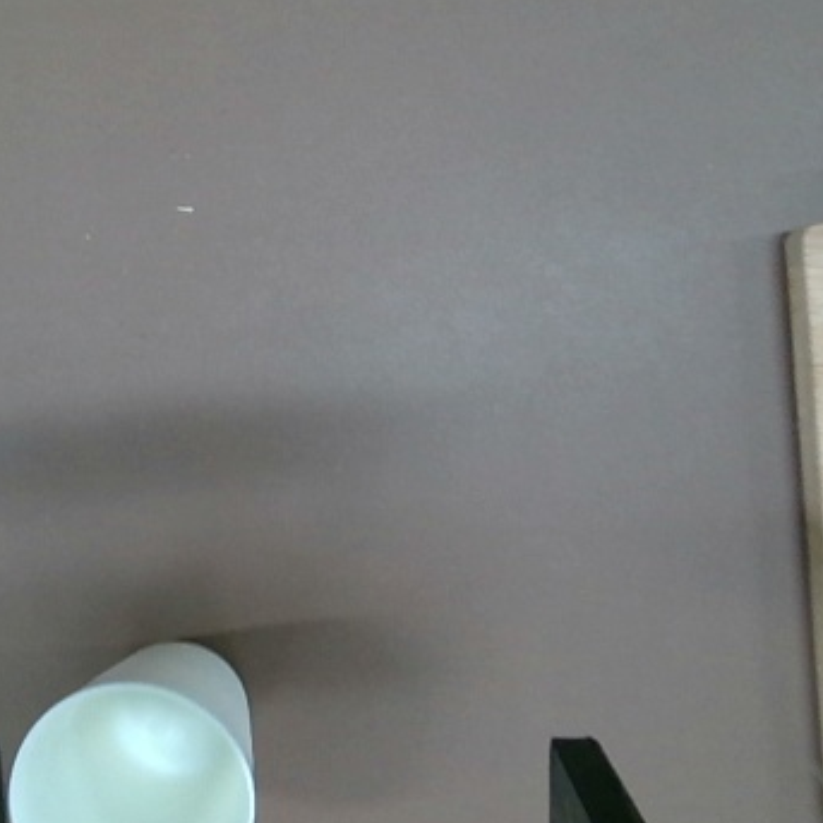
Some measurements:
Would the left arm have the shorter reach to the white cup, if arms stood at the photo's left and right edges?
Yes

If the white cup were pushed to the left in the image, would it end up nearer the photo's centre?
No

